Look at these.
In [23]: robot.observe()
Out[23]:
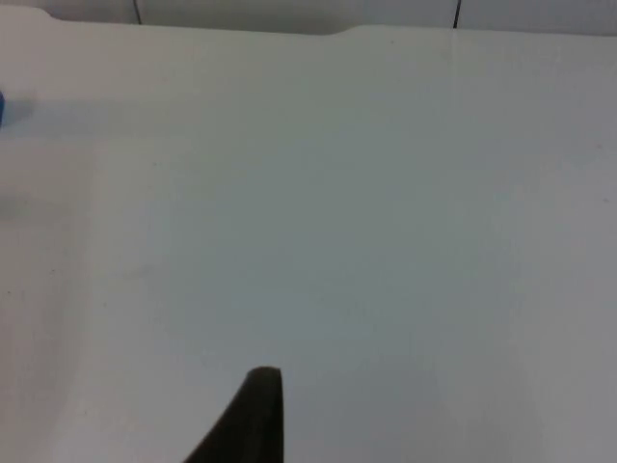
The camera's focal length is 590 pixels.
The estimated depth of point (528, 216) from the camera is 20 inches.
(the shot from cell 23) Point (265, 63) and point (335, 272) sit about 13 inches from each other.
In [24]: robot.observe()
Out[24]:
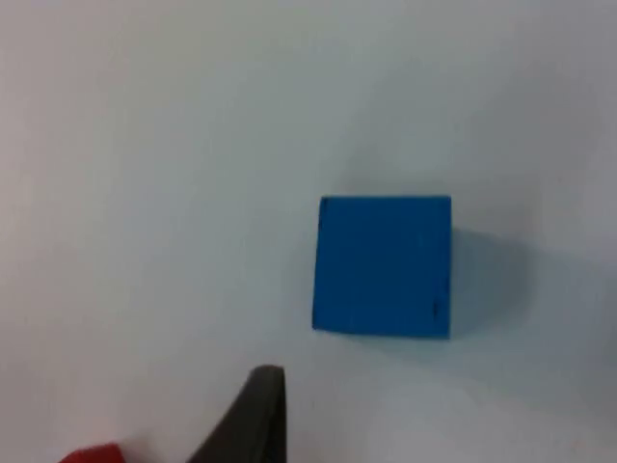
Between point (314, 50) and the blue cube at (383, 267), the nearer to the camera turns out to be the blue cube at (383, 267).
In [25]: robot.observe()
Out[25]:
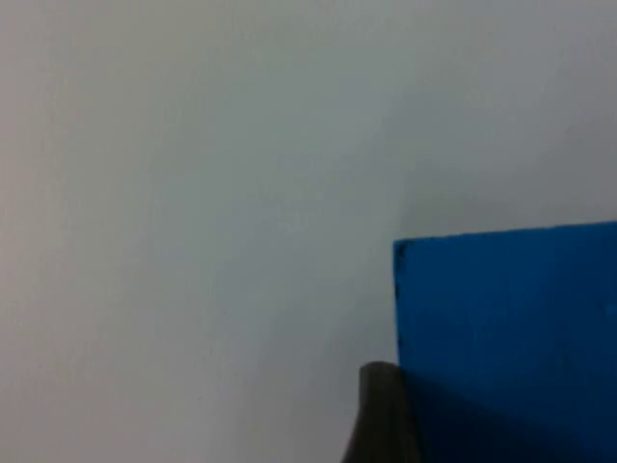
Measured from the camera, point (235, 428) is 7 inches away.
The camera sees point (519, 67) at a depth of 7 inches.
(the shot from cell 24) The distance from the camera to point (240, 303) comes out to 11 inches.
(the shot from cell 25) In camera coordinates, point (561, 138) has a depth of 7 inches.
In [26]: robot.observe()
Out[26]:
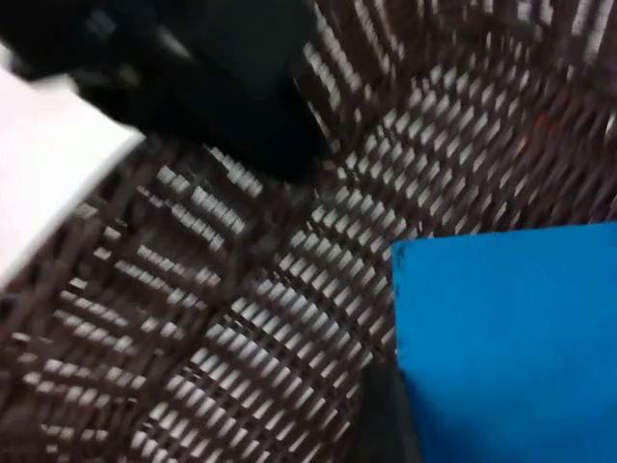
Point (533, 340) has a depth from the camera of 5 inches.
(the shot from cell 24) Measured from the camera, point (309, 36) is 12 inches away.
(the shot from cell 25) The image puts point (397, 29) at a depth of 8 inches.
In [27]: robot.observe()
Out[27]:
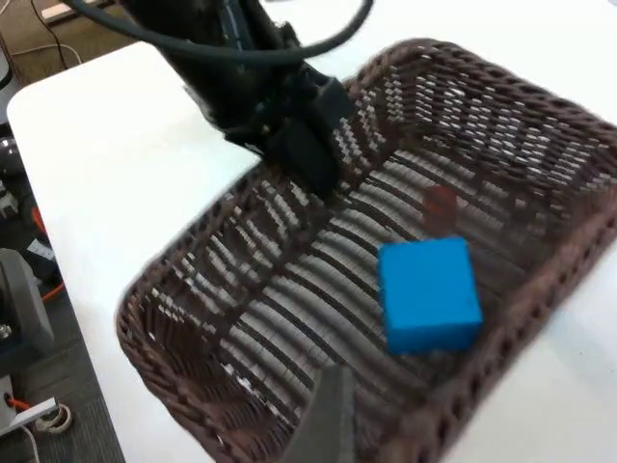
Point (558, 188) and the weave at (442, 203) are 4 inches apart.
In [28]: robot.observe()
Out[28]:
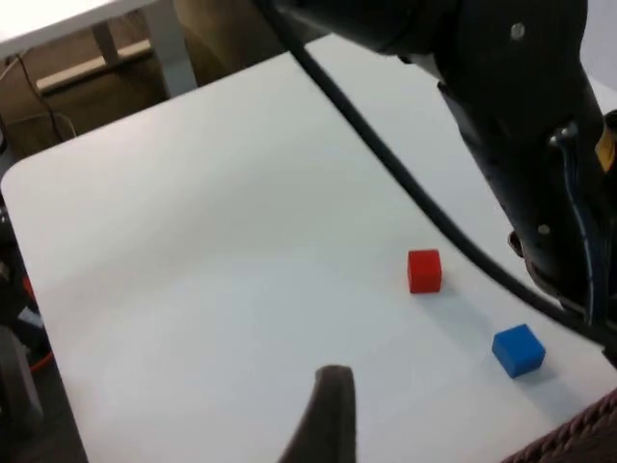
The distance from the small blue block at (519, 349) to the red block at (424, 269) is 4 inches.
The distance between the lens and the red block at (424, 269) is 21 inches.
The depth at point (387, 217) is 25 inches.
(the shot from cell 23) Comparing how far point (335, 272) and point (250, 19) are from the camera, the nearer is point (335, 272).
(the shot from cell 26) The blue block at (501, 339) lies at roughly 5 inches from the camera.
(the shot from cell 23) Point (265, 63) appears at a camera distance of 27 inches.
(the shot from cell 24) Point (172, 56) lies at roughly 13 inches from the camera.
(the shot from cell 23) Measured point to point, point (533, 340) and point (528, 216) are 5 inches apart.
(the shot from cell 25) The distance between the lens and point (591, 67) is 7 inches.
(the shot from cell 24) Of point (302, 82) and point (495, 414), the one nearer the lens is point (495, 414).
